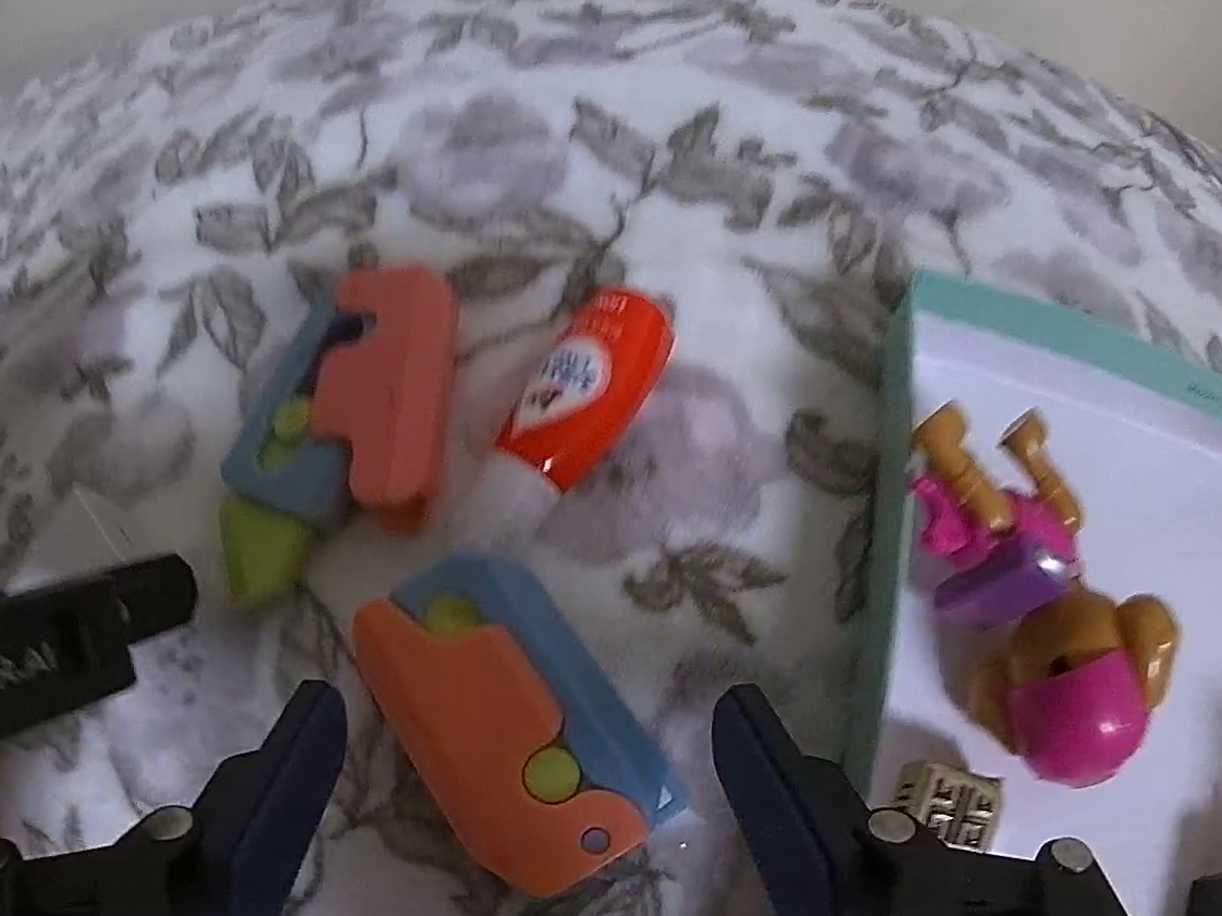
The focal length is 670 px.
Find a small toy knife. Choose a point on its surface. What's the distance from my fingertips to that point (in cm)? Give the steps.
Where the fingertips would meet: at (527, 697), depth: about 12.9 cm
Small toy knife: at (510, 715), depth: about 12.3 cm
Ahead = object depth - fingertip depth = 12.3 - 12.9 = -0.6 cm
Right of the fingertips: about -0.3 cm
Down from the fingertips: about 0.2 cm
Straight-line distance = sqrt(ahead^2 + right^2 + down^2) = sqrt((-0.6)^2 + (-0.3)^2 + 0.2^2) = 0.7 cm
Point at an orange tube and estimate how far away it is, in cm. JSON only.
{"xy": [587, 388], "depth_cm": 14.7}
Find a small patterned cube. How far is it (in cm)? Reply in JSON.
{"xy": [951, 807], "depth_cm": 10.1}
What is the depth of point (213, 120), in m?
0.26
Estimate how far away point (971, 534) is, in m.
0.10
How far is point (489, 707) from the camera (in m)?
0.12
